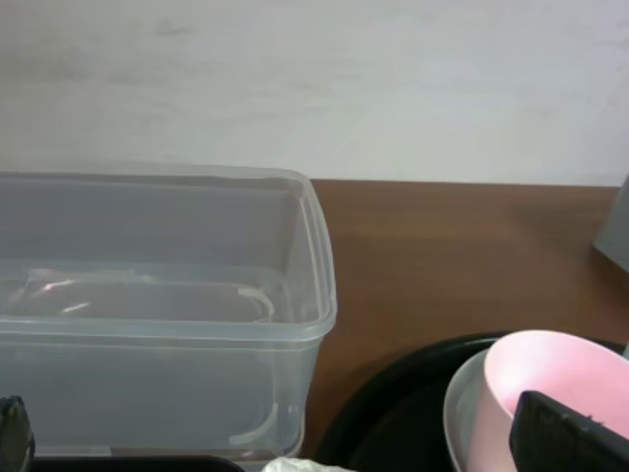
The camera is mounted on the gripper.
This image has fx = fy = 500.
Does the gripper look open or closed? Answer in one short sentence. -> The gripper looks open, with its dark fingers far apart at the left and right edges.
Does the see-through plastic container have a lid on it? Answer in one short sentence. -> No, its top is open with no lid on it.
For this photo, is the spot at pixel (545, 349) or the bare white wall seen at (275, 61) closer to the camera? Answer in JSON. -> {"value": "spot at pixel (545, 349)"}
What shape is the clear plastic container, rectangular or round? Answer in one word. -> Rectangular
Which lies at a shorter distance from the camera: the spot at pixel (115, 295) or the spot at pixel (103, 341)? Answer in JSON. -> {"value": "spot at pixel (103, 341)"}
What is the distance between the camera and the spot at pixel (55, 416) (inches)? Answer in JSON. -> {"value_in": 9.7}
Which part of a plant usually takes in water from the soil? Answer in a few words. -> The roots
